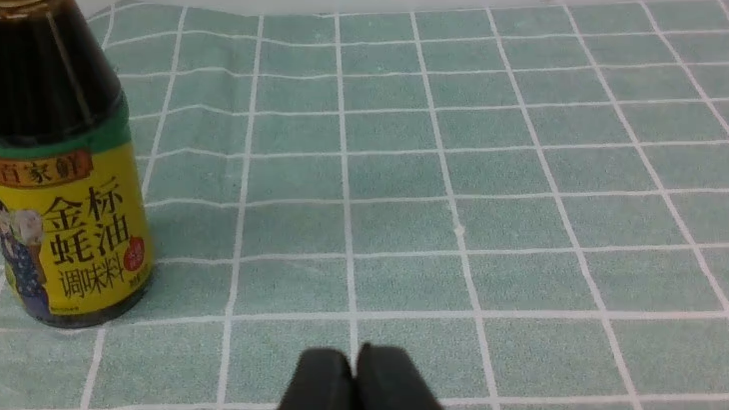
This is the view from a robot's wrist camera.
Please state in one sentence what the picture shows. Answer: The picture shows a dark-capped bottle with a yellow label standing on a pale green surface with a white grid, with dark gripper tips visible at the bottom edge.
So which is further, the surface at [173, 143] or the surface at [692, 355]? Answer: the surface at [173, 143]
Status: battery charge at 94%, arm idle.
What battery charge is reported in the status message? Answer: The reported battery charge is 94%.
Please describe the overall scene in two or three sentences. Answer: A green surface marked with slightly wavy white grid lines fills most of the view. At the left stands a bottle with a dark cap and a yellow label bearing Chinese characters, partly cut off by the edge of the image. Two dark gripper tips appear close together at the bottom, and the rest of the surface is largely empty.
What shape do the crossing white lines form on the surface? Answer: Four-sided grid cells
